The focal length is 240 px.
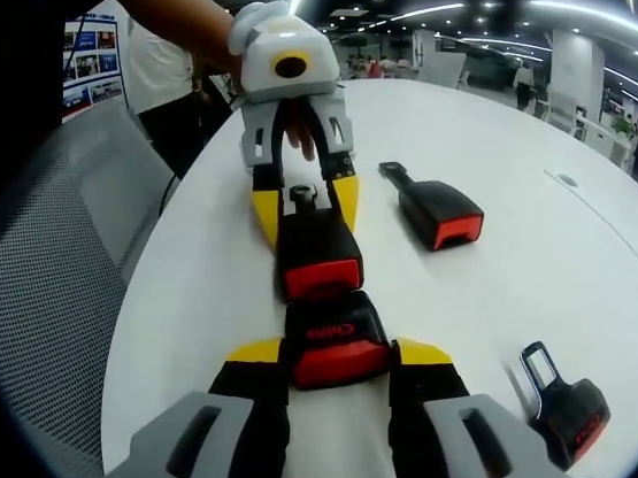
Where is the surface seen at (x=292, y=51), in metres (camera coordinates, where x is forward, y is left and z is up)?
(0.129, 0.020, 0.127)

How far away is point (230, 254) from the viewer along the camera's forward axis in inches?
8.15

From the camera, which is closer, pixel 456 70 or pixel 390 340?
pixel 390 340

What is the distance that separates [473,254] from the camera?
0.554 ft

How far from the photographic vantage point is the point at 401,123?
46.3cm

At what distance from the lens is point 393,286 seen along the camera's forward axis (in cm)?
16.0

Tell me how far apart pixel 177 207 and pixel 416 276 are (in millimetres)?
306

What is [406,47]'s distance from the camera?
4.572 meters

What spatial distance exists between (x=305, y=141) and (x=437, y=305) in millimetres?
197

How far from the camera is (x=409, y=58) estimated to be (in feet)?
15.440

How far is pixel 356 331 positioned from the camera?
109mm

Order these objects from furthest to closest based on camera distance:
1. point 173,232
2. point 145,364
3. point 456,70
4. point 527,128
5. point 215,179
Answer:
point 456,70
point 527,128
point 215,179
point 173,232
point 145,364

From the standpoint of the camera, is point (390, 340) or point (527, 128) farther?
point (527, 128)

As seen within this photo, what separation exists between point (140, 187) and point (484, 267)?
1.408 feet

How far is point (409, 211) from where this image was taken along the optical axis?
202 millimetres

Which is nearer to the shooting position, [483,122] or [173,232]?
[173,232]

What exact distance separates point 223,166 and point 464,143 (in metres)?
0.428

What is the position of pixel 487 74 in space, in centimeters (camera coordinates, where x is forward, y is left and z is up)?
(352.2, -374.2, 374.3)

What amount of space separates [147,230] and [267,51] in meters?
0.289

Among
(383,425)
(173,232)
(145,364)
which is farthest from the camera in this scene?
(173,232)

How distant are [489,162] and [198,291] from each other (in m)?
0.406

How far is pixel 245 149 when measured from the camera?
18.6cm

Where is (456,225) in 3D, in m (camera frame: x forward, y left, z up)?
(0.160, -0.102, 0.010)
